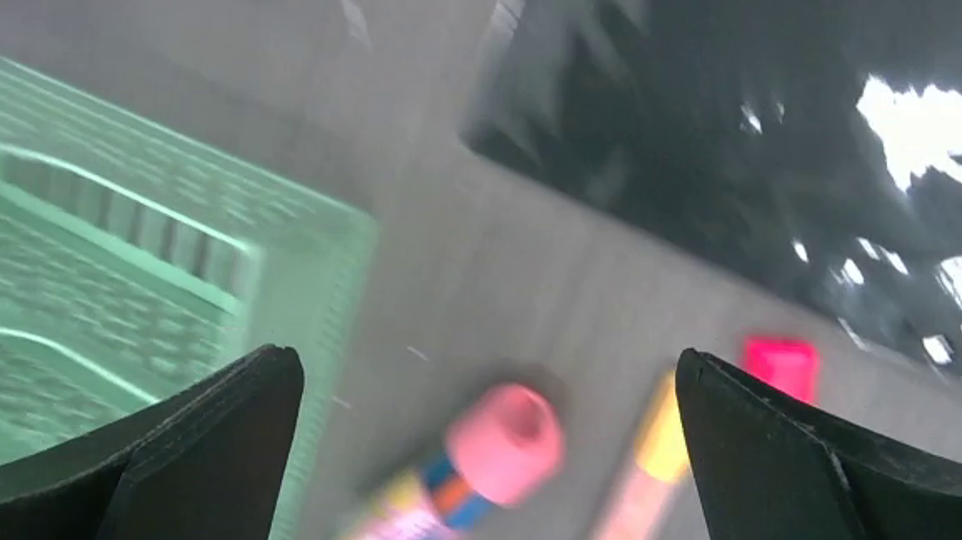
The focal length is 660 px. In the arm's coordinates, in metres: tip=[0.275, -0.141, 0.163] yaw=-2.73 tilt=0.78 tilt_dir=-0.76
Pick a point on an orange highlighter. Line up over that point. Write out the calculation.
Orange highlighter: pixel (639, 502)
Spot straight below the gripper: (610, 267)
Offset right in the picture ≈ 0.018 m
Offset up in the picture ≈ -0.103 m
Picture right, in the arm's axes = (cos(yaw), sin(yaw)) = (cos(-2.73), sin(-2.73)) = (-0.916, -0.400)
Picture up, in the arm's axes = (-sin(yaw), cos(yaw)) = (0.400, -0.916)
Move = offset right · picture right + offset up · picture up = 0.018 · (-0.916, -0.400) + (-0.103) · (0.400, -0.916) = (-0.058, 0.087) m
Target = tip + move = (0.275, -0.141) + (-0.058, 0.087) = (0.217, -0.054) m
Length of the move = √((-0.058)² + 0.087²) = 0.105 m
Lined up to begin with (within 0.02 m)? 0.105 ≥ 0.02, so no
